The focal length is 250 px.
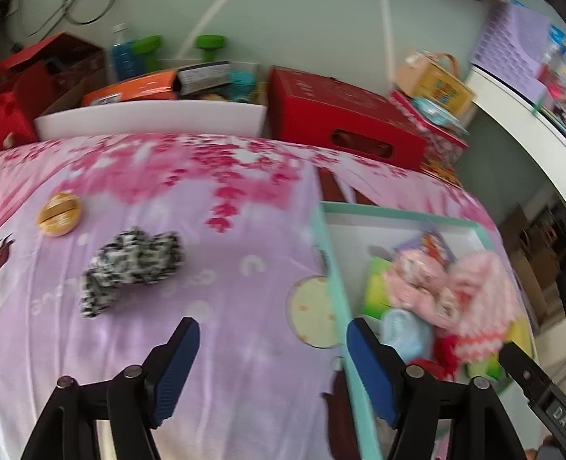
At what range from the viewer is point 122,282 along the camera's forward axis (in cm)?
12.9

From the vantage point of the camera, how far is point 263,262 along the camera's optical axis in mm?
215

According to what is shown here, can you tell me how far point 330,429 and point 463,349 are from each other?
14.1 cm

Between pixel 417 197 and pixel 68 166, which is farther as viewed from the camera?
pixel 417 197

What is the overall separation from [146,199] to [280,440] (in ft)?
0.796

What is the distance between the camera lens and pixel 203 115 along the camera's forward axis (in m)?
0.328

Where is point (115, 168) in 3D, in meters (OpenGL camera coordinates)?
(-0.195, 0.078, -0.243)

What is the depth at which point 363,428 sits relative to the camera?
0.128m

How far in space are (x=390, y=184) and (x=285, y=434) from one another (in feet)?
1.124

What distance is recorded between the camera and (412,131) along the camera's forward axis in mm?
473

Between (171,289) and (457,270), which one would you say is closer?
(171,289)

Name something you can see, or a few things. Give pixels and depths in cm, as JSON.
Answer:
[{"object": "teal-rimmed tray", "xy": [334, 278], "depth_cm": 19.3}, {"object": "small golden disc", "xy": [59, 219], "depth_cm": 16.7}]

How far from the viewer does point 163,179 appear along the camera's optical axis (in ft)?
0.818

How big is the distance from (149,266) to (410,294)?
18.6cm

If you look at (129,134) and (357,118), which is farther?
(357,118)

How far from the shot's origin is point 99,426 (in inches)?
3.65

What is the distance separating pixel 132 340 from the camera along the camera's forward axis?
5.60 inches

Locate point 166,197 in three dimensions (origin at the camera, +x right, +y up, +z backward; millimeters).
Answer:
(-117, 36, -235)
